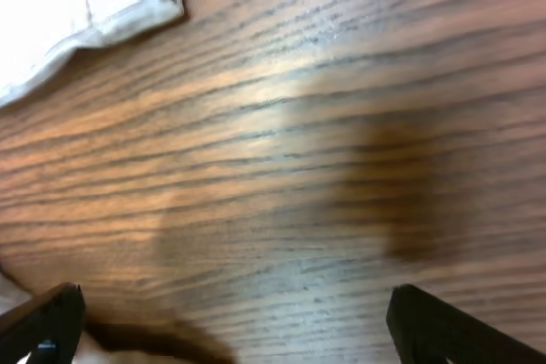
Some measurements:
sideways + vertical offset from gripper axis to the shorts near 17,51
left: 8.9 cm; up: 6.4 cm
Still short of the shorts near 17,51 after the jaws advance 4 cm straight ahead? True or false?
true
